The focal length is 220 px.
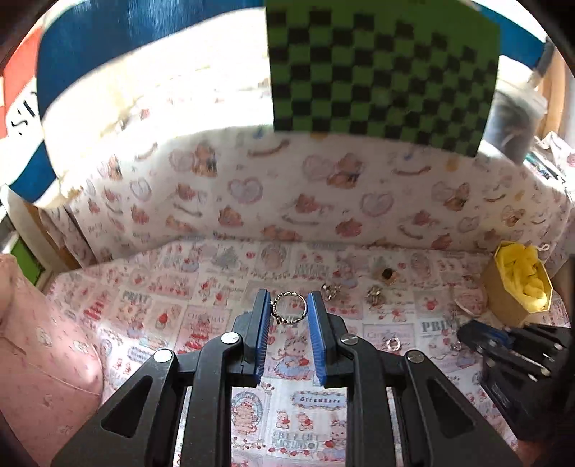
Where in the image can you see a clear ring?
[393,344]

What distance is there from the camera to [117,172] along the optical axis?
199 mm

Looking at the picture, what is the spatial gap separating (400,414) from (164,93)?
378mm

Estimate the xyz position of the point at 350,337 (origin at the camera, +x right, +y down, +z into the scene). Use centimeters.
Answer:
(2.5, 3.8, 7.7)

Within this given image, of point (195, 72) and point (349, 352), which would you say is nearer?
point (349, 352)

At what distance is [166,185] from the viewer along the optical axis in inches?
8.30

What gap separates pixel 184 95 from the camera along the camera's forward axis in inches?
8.94

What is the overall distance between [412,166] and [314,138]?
9.3 cm

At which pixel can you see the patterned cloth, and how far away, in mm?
(201, 287), 217 mm

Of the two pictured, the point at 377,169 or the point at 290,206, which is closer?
the point at 377,169

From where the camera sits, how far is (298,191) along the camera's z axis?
0.204m

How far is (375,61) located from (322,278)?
0.195 m

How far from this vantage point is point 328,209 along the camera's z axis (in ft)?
0.713

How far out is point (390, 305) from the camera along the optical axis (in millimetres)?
194

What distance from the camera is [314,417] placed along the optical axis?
0.415 ft

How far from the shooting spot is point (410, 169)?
0.171m

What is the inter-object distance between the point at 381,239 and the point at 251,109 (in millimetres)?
202

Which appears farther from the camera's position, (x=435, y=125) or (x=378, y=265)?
(x=378, y=265)

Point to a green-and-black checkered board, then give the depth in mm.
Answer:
(381, 68), 97 mm

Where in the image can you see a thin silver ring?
(289, 309)

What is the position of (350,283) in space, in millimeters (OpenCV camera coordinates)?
(65, 45, 215)
